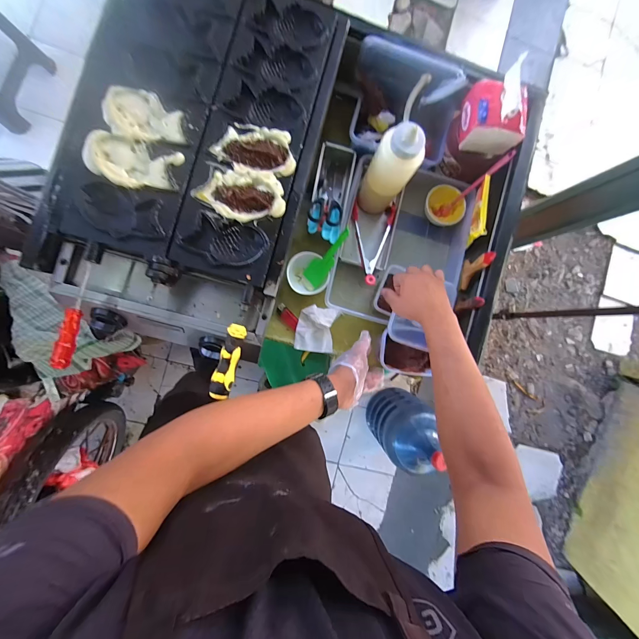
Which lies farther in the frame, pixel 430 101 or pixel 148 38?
pixel 430 101

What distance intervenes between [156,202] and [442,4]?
1.884 metres

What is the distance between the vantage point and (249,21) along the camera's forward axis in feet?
1.611

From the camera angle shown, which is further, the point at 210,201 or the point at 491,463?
the point at 210,201

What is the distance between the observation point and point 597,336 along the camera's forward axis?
61.07 inches

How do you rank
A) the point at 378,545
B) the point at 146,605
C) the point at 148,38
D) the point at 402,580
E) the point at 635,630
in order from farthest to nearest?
1. the point at 635,630
2. the point at 148,38
3. the point at 378,545
4. the point at 402,580
5. the point at 146,605

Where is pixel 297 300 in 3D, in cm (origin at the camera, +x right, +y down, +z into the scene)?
(-5.0, -4.3, 68.0)

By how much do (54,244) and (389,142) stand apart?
0.590 meters

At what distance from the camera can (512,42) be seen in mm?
1453

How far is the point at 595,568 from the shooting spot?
4.366 ft

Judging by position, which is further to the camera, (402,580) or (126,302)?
(126,302)

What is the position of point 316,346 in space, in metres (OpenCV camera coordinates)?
(-0.007, 0.063, 0.671)

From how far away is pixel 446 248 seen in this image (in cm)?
72.3

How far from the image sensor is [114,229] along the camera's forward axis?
447 millimetres

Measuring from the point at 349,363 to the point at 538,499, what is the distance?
167.3 cm

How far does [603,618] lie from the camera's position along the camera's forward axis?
49.74 inches

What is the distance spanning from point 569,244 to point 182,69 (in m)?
1.821

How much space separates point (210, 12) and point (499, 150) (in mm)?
577

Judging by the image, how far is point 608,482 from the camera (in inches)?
53.39

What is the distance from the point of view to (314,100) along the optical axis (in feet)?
1.644

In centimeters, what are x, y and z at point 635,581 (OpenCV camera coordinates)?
(128.9, 106.8, 120.2)

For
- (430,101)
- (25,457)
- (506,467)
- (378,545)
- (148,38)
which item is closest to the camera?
(378,545)

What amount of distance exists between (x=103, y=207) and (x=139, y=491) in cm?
41.9
